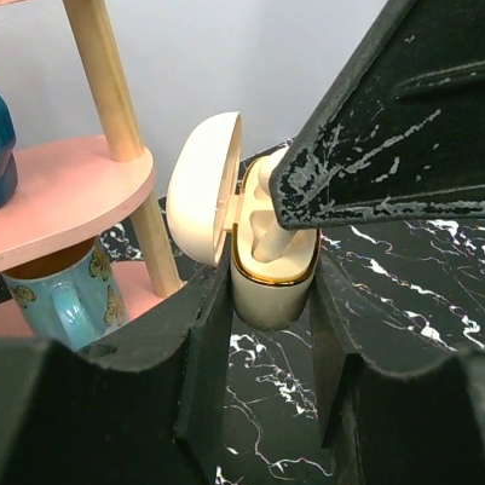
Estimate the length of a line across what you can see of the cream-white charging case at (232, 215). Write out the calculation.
Actual size ≈ 5.4 cm
Edge pixels: (184, 144), (299, 314)
Size in the image = √((299 − 184)² + (314 − 144)²) = 205 px
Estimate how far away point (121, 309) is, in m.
0.453
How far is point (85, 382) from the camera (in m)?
0.039
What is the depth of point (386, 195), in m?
0.093
